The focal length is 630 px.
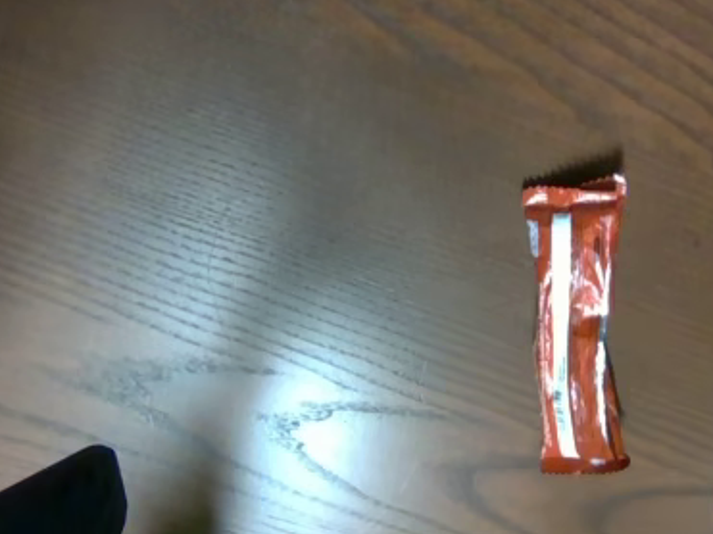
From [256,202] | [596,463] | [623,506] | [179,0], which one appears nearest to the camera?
[179,0]

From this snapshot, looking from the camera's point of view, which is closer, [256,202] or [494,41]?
[494,41]

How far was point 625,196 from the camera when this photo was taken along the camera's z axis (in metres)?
0.318

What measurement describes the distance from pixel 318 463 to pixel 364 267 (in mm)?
127

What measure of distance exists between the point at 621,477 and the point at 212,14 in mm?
354

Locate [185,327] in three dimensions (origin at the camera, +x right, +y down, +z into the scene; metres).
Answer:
(-0.090, 0.032, 0.343)

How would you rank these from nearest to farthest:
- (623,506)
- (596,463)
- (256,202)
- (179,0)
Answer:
(179,0), (256,202), (596,463), (623,506)

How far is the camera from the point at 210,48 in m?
0.294

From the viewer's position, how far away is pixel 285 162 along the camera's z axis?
0.312 metres

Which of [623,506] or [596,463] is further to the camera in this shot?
[623,506]

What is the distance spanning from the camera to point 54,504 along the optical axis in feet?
0.278

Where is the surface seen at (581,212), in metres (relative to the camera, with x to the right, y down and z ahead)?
(0.113, -0.028, 0.304)

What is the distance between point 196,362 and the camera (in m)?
0.350

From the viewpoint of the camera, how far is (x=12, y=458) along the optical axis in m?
0.370

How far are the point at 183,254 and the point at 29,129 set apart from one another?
90 millimetres

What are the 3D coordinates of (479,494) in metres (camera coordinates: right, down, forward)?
(0.077, 0.143, 0.386)

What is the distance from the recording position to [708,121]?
0.304 m

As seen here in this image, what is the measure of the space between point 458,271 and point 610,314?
9.3cm

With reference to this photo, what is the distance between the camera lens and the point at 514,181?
1.035 ft

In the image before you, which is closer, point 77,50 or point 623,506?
point 77,50

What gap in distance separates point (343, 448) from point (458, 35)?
0.238 meters

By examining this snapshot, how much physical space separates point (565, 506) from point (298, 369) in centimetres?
19.6

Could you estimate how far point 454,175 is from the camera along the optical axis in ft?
1.031
